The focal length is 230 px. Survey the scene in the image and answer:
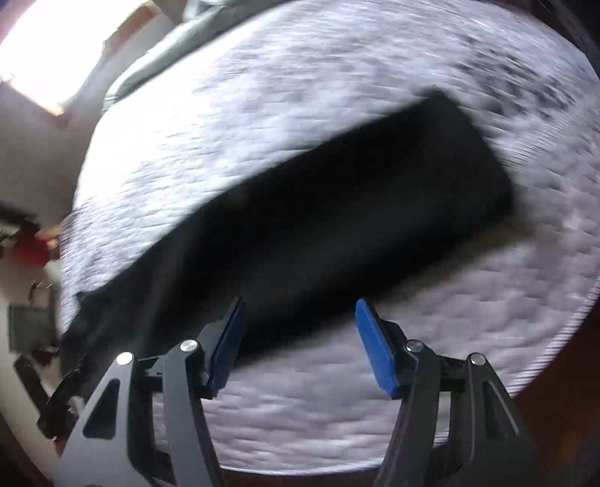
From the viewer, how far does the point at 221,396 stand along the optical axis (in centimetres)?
16.0

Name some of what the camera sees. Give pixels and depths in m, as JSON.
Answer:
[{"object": "pants", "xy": [338, 225], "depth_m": 0.162}]

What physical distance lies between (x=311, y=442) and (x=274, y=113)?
0.30 m

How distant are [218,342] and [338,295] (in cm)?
9.6

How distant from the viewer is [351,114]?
17.0cm

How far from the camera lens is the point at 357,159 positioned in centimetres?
16.6

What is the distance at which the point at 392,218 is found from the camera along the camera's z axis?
0.499 feet

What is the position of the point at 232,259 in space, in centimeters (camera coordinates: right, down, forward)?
(-5.8, 1.0, 18.5)

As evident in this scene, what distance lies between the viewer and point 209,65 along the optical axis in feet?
1.26

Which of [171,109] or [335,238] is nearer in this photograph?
[335,238]

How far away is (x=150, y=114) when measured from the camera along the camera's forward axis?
45.4cm

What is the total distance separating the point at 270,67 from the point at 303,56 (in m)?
0.05

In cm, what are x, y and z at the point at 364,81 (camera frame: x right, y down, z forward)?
(6.0, -16.0, 17.5)

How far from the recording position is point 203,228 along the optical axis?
0.649 feet

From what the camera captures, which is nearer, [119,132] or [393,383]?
[393,383]

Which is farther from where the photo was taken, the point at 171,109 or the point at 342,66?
the point at 171,109

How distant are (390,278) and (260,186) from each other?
125 mm

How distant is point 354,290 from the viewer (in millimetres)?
157
